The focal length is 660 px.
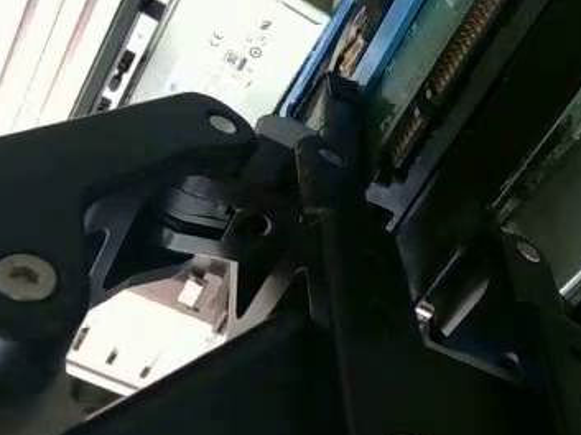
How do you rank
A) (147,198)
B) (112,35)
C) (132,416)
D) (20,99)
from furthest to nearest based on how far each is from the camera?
(20,99)
(112,35)
(147,198)
(132,416)

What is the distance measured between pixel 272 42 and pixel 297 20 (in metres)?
0.02

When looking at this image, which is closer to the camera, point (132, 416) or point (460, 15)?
point (132, 416)

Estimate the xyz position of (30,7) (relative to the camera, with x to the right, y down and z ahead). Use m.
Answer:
(-0.208, -0.169, 0.533)

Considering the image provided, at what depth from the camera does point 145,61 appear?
1.242ft

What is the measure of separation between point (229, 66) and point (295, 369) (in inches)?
12.55

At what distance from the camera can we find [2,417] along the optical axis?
68 millimetres

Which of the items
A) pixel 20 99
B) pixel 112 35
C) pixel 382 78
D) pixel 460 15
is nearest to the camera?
pixel 460 15

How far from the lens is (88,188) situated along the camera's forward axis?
86 mm

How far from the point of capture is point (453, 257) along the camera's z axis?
12.8 cm

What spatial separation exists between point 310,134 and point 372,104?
30mm

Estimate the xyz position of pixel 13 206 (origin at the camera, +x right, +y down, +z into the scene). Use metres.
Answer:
(-0.032, -0.001, 0.079)

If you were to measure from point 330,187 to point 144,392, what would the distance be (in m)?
0.05

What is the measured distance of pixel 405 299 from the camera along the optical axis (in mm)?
86

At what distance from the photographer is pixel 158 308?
70.3 cm

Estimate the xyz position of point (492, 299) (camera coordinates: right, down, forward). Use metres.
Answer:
(0.037, 0.015, 0.117)

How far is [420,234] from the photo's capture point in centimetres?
12.9

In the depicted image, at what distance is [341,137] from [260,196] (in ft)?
0.08

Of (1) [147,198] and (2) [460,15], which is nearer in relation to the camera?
(1) [147,198]

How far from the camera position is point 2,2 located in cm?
53.3

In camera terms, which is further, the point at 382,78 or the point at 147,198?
the point at 382,78

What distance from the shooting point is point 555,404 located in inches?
3.15

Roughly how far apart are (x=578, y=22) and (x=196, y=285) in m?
0.58
